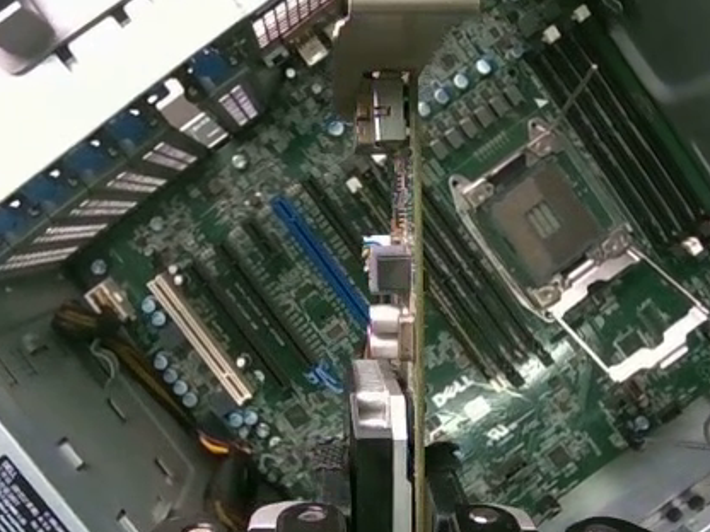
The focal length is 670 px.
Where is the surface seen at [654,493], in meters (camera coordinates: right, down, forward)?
(0.185, 0.141, 0.416)

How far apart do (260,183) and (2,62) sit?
0.17 metres

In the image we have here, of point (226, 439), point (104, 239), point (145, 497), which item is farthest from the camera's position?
point (104, 239)

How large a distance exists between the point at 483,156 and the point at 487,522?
29.6 centimetres

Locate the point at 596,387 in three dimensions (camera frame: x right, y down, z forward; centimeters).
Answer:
(14.3, 7.2, 39.9)

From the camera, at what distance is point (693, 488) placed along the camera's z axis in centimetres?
42.0

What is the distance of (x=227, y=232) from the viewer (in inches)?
15.03

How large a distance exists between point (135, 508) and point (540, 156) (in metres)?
0.28

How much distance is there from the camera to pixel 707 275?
39.7 cm

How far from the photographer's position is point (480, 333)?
15.35 inches

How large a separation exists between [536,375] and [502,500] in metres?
0.08

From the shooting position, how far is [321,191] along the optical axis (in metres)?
0.37

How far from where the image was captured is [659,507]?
0.42 m

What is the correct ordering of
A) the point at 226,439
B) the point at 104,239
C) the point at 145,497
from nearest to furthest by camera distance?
the point at 145,497
the point at 226,439
the point at 104,239

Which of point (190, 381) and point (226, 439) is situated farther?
point (190, 381)

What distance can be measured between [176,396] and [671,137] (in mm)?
322

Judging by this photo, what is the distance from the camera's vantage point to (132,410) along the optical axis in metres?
0.35

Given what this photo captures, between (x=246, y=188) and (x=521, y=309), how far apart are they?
173mm

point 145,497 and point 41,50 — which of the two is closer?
point 145,497

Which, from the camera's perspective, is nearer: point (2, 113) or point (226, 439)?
point (226, 439)

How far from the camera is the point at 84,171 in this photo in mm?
268

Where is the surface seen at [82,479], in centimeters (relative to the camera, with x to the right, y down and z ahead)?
(-10.8, 8.5, 26.4)

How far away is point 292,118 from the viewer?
1.242ft
